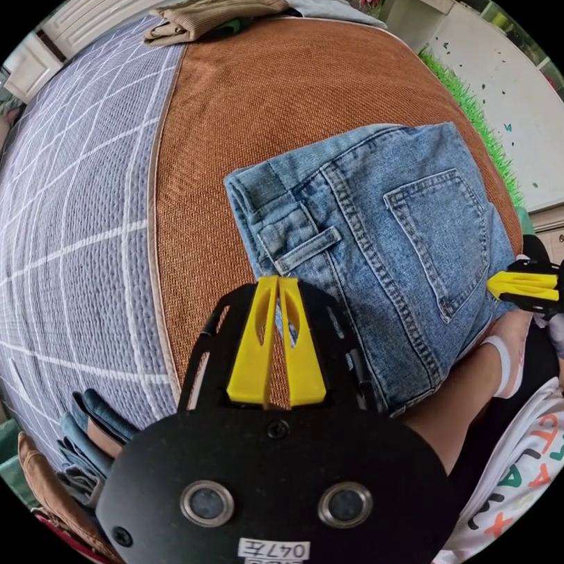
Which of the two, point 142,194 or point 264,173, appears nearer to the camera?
point 264,173

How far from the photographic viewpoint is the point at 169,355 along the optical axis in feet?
1.167

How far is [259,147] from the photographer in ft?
1.249

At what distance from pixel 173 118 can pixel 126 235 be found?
14.02 inches

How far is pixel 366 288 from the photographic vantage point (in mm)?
318

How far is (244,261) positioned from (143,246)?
0.775 ft

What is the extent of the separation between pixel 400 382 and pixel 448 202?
38.2 cm

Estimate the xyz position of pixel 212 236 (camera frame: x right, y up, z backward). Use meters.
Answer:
(-0.139, 0.091, -0.372)

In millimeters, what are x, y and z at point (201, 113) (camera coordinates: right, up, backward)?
(-217, 455, -385)

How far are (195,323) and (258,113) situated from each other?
52.4 centimetres

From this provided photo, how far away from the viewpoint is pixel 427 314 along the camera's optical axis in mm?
305

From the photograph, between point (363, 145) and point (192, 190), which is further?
point (192, 190)

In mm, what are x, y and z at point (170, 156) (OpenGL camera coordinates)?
(-276, 311, -379)

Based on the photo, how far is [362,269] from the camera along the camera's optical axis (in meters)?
0.322

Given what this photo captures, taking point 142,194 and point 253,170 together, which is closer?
point 253,170

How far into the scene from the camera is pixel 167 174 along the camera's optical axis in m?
0.378

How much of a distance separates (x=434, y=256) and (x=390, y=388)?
0.861 feet

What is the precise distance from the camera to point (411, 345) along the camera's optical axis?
0.957ft

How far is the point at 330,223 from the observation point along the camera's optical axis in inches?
12.38

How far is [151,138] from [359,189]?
0.552 metres

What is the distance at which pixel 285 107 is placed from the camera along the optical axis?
1.269 feet
